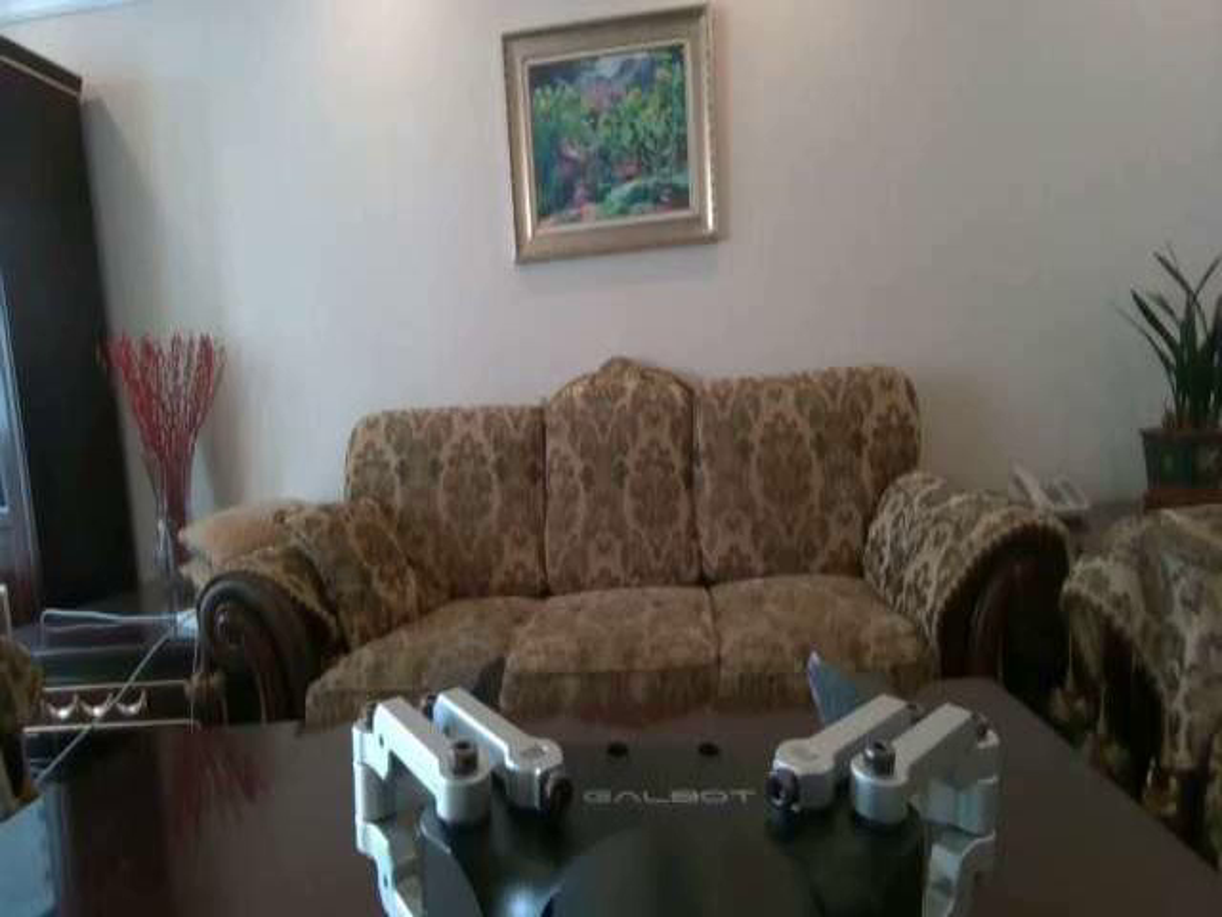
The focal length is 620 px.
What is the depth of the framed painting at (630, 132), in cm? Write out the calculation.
True size ~ 77.5 cm
Opposite edges: (511, 140), (713, 127)
Apparent size = sqrt((713 - 511)**2 + (140 - 127)**2) = 202 px
Distance = focal length * true size / apparent size = 620 * 77.5 / 202 = 237.9 cm
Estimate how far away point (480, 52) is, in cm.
241.5
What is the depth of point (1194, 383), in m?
2.05
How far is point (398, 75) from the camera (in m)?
2.45
